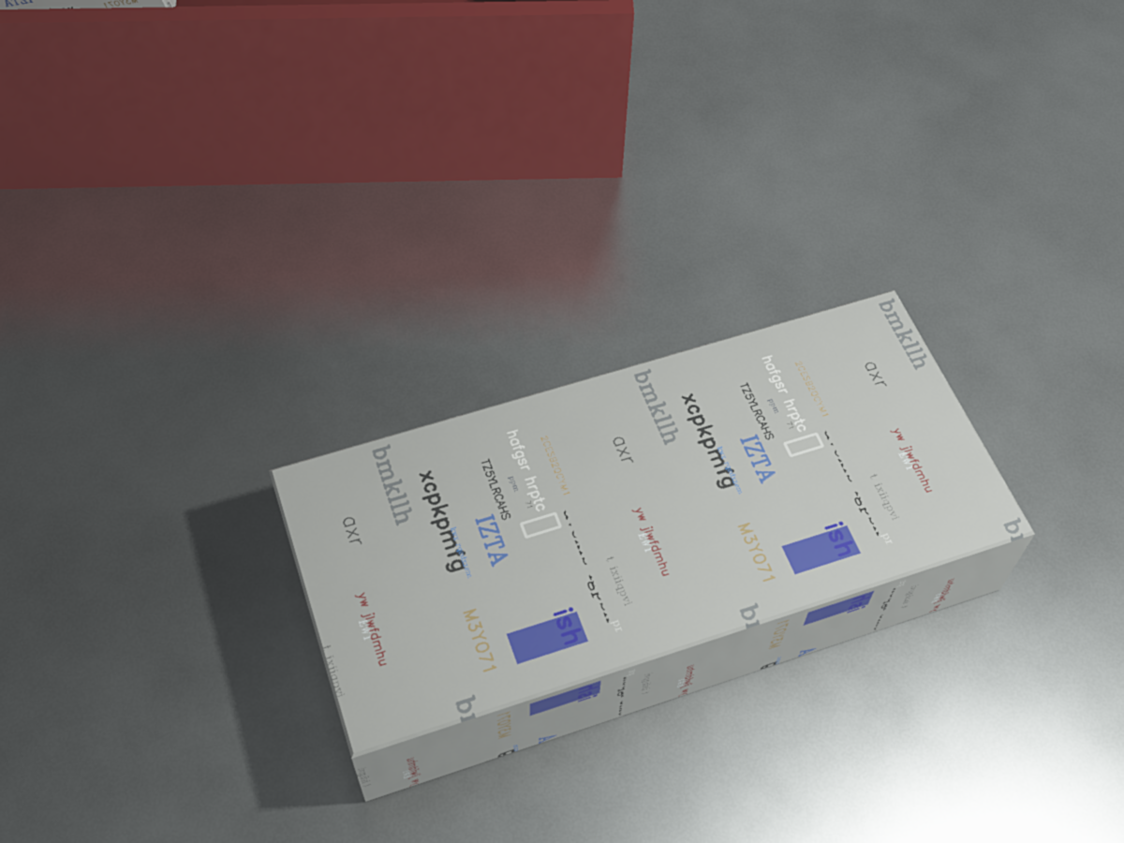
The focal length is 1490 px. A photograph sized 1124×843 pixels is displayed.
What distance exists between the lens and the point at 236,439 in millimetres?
457

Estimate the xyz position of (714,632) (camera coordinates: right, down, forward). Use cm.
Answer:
(3.9, 5.5, 38.7)

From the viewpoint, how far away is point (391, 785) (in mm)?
395

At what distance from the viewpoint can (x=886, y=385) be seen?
16.82 inches

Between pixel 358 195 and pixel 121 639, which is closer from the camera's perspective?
pixel 121 639

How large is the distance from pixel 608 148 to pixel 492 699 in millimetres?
207

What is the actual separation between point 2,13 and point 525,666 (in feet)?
0.824

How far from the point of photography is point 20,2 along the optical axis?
1.700 ft

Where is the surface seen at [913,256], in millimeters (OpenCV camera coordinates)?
(117, -55, 498)

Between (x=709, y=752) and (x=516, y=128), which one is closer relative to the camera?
(x=709, y=752)

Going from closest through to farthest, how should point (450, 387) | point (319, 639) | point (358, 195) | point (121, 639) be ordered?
point (319, 639)
point (121, 639)
point (450, 387)
point (358, 195)

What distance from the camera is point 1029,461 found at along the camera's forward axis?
458mm

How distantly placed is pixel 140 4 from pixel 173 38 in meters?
0.081

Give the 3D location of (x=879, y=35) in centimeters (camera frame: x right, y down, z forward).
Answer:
(11.8, -14.3, 55.2)

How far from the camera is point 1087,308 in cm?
48.8

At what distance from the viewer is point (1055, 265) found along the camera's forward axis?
497 mm

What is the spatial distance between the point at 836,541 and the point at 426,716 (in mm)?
119

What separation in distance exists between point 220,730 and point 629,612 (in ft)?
0.388

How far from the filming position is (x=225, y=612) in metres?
0.427

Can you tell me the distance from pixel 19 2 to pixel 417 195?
15.5 cm

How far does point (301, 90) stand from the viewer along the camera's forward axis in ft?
1.550

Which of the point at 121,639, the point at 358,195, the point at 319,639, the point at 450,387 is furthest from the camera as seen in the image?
the point at 358,195
